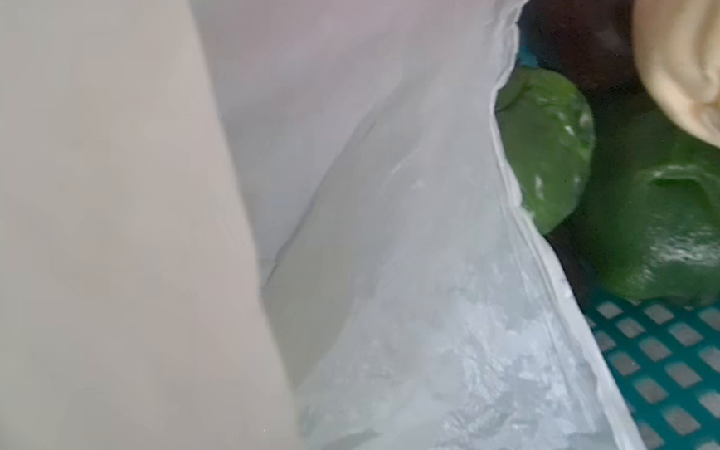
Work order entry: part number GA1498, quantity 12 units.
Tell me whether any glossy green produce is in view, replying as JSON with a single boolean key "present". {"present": true}
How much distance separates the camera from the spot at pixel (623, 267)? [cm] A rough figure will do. 21
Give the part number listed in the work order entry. GA1498
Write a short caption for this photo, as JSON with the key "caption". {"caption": "A crinkled pale bag beside green produce in a teal basket"}
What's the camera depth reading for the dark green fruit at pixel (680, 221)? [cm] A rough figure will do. 20
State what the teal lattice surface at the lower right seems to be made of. Plastic
